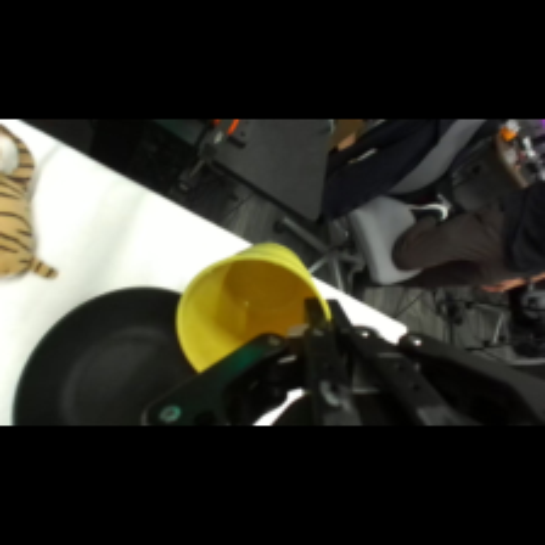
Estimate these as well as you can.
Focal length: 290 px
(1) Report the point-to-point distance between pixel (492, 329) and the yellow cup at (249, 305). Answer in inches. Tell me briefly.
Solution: Around 145.7 in.
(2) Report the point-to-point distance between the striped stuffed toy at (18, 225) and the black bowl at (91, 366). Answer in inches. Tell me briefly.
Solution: Around 5.1 in.
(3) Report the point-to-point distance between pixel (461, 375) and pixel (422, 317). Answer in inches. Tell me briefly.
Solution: Around 115.4 in.
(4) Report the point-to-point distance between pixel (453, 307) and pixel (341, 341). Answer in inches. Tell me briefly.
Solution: Around 134.6 in.
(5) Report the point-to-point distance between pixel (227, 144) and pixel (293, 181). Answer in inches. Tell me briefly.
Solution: Around 4.9 in.
